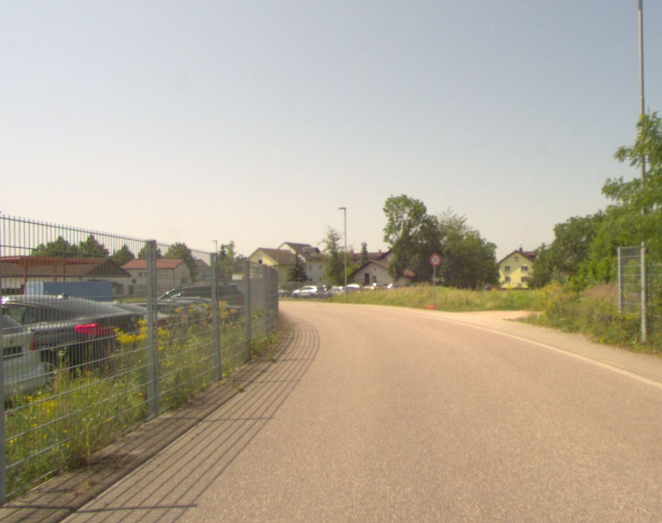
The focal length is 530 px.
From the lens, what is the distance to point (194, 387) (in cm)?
799

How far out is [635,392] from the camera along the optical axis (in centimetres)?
674

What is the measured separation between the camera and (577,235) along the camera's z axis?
6969cm

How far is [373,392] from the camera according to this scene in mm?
8066

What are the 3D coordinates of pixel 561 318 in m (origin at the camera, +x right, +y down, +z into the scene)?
(6.73, 1.65, 14.40)

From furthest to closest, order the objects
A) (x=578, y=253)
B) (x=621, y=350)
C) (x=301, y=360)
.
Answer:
(x=578, y=253), (x=301, y=360), (x=621, y=350)

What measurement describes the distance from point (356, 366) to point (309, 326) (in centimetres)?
1143

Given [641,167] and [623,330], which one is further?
[623,330]

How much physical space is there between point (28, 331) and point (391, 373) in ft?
20.6

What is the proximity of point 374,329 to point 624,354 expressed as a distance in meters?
10.2

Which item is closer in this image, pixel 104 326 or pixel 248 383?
pixel 104 326

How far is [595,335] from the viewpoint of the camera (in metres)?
11.9

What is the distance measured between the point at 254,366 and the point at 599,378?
6.73m

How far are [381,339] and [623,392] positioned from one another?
29.6ft

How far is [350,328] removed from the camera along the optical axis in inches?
787

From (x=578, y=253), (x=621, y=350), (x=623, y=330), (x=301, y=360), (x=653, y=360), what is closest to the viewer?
(x=653, y=360)

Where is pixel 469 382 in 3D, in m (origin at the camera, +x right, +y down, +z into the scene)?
(2.30, 1.99, 8.38)

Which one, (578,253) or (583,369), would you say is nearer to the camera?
(583,369)

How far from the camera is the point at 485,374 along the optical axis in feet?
29.4

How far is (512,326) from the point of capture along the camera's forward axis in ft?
54.8

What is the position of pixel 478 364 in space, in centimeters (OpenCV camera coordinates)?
(293, 203, 1004)

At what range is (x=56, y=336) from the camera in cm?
502

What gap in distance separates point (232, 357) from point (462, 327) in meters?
9.47
